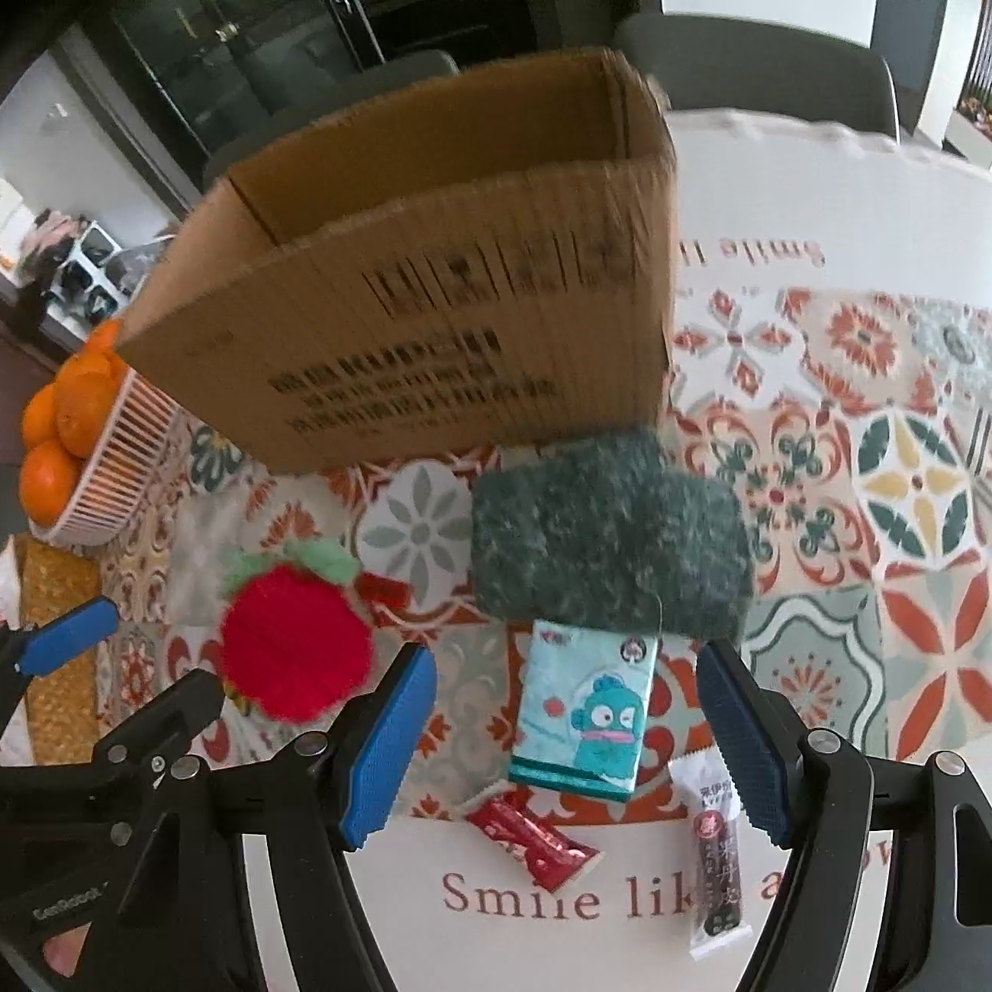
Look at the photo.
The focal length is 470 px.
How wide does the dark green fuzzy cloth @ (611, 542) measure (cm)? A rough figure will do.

12 cm

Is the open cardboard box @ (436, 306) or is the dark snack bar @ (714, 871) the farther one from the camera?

the dark snack bar

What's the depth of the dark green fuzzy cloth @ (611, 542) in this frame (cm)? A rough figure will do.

20 cm

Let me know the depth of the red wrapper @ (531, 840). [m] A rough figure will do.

0.17 m

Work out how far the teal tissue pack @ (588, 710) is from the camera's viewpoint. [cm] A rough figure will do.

18 cm

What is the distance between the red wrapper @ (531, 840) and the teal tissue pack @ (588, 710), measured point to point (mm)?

69 mm

